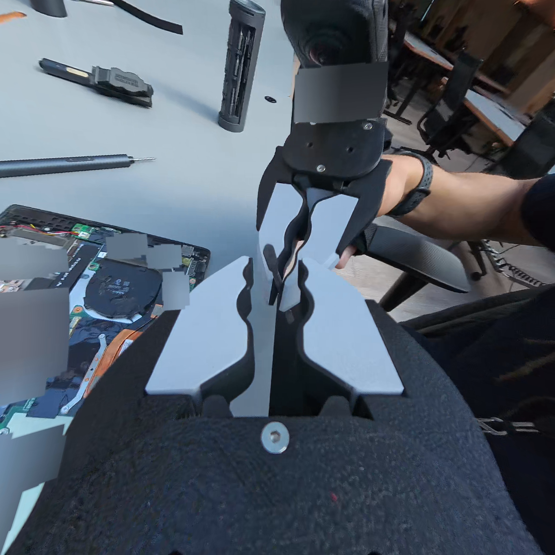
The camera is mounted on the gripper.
how much behind point 300,228 is point 456,21
(Unit: m) 4.255 metres
In terms of distance from the camera, does point 204,169 exceed point 393,109? Yes or no? no
How far back from the lens is point 192,111? (Unit: m) 0.485 metres
